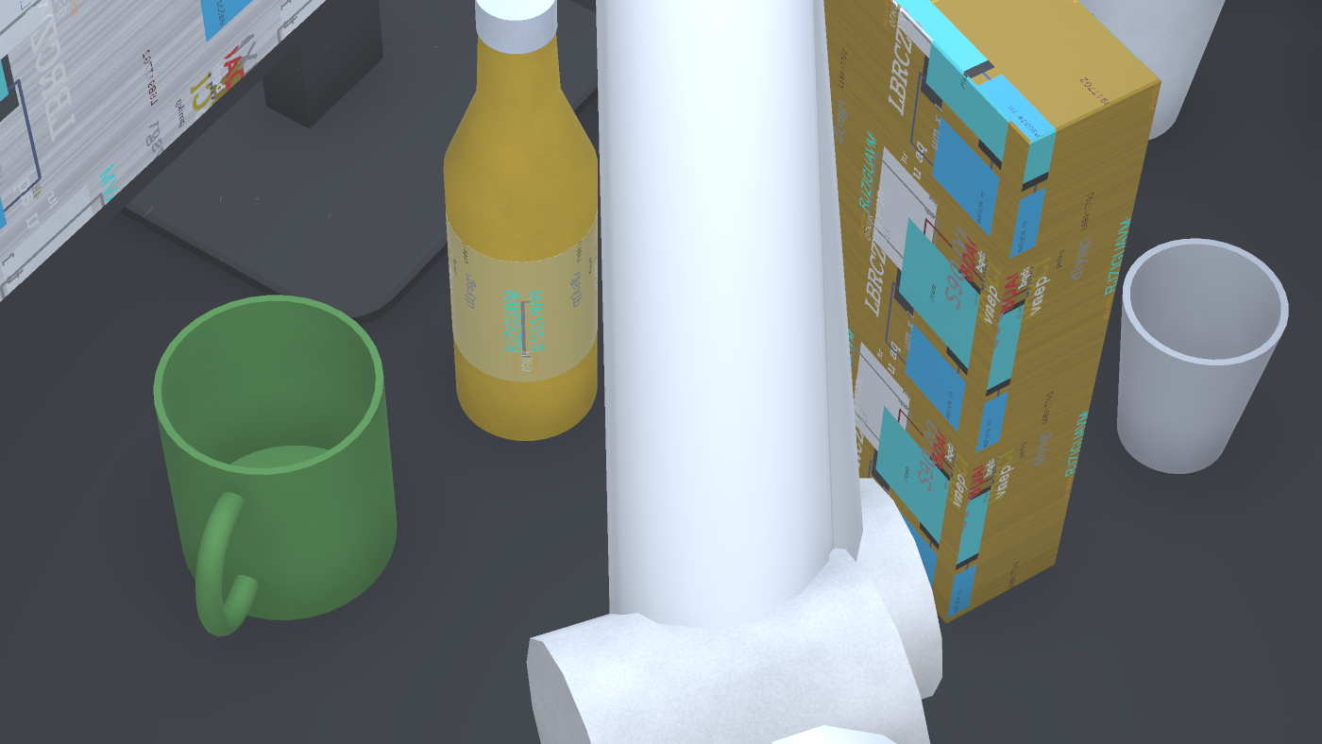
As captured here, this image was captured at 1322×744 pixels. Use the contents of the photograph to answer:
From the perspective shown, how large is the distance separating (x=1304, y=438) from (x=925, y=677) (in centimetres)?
28.4

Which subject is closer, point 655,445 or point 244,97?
point 655,445

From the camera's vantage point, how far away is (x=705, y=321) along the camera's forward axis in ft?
2.594

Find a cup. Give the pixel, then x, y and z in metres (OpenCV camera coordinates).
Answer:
[1196, 320], at (0.223, -0.021, 1.198)

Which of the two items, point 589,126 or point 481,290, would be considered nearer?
point 481,290

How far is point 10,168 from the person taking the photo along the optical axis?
1.097 metres

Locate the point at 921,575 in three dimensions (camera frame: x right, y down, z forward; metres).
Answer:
(0.090, 0.071, 0.998)

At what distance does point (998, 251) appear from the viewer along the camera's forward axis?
982 mm

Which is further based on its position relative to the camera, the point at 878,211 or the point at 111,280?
the point at 111,280

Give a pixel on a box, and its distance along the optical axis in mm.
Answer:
(980, 262), 997 mm

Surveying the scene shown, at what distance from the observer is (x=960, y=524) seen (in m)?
1.101

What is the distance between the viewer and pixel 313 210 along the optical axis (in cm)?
127.2

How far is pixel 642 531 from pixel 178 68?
0.453 meters

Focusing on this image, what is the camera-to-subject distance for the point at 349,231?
1.265 meters

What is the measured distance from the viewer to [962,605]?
115.0 cm

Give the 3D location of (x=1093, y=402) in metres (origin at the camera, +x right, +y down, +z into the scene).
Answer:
(0.184, 0.013, 1.226)

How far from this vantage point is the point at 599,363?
123.4cm

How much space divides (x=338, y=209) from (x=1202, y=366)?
38.9 cm

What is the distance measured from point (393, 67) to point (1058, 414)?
40.0cm
